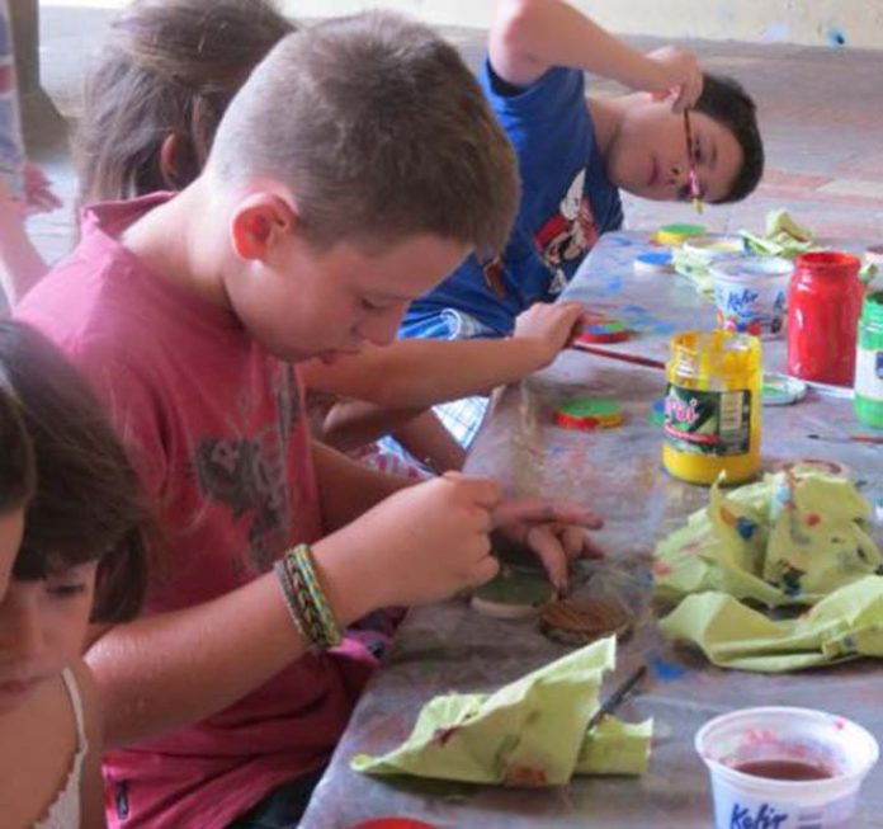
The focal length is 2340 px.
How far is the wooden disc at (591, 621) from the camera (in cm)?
167.4
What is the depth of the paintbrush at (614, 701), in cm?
158.0
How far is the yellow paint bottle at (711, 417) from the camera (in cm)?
192.6
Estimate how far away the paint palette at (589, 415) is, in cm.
210.0
